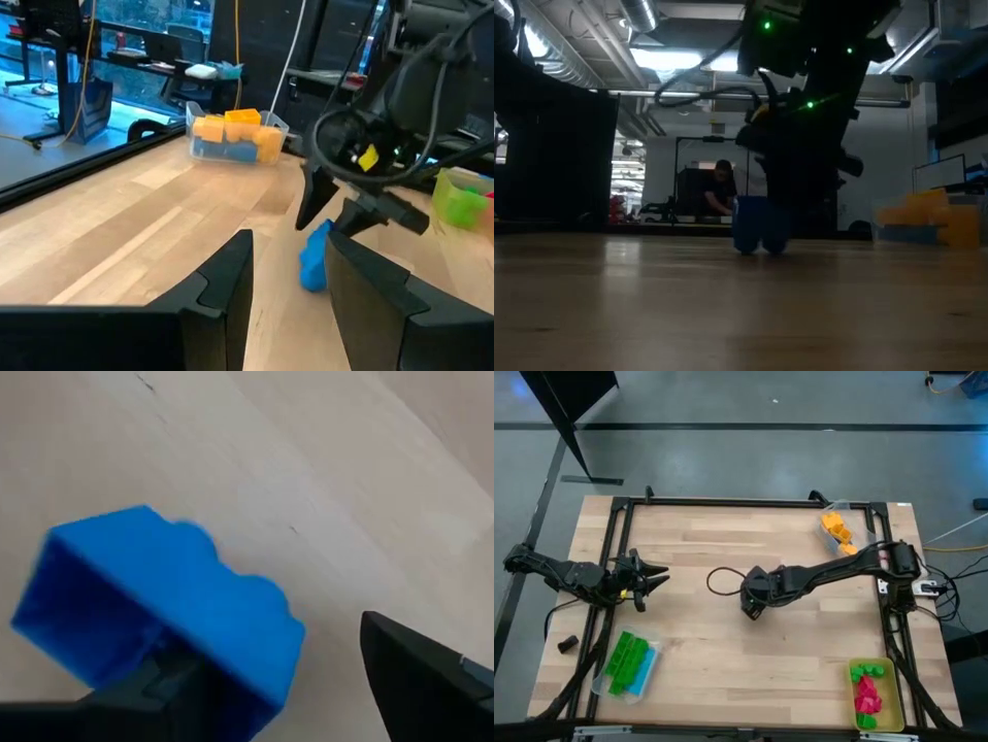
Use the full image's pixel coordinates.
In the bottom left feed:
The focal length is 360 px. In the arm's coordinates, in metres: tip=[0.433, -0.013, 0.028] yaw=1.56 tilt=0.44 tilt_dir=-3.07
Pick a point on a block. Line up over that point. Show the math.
Block: at (162, 606)
Spot straight below the gripper: (295, 623)
Error right in the image ~ -0.033 m
Error up in the image ~ 0.008 m
Image right, in the arm's axes = (cos(yaw), sin(yaw)) = (cos(1.56), sin(1.56)) = (0.011, 1.000)
Image up, in the arm's axes = (-sin(yaw), cos(yaw)) = (-1.000, 0.011)
Move = error right * image right + error up * image up = -0.033 * (0.011, 1.000) + 0.008 * (-1.000, 0.011) = (-0.008, -0.033) m
New position = tip + move = (0.433, -0.013) + (-0.008, -0.033) = (0.425, -0.046) m
Length of the move = sqrt((-0.008)**2 + (-0.033)**2) = 0.034 m
Already lined up (within 0.02 m)? 0.034 >= 0.02, so no
